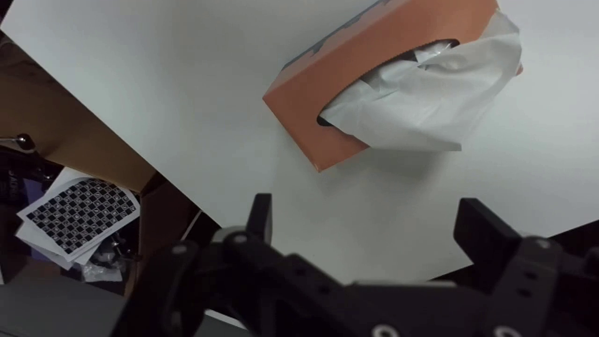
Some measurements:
Q: Compute the depth of the checkered sheet in camera coordinates. Measure in centimetres. Round it.
A: Maybe 111 cm.
Q: From the camera's point of view, is the point at (72, 194) more than 300 cm away? (Y/N)
A: N
Q: Tell me the distance from the camera to the tissue at pixel (421, 103). Measure in centimetres. Round it.
A: Roughly 30 cm.
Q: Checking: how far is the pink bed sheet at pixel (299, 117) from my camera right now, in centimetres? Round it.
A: This photo doesn't show any pink bed sheet.
Q: Looking from the camera, how much further away is the point at (7, 17) than the point at (579, 74), in centimetres? Round it.
A: It's 8 cm deeper.
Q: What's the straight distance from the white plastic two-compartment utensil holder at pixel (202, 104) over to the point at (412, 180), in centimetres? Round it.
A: The camera can't see the white plastic two-compartment utensil holder from here.
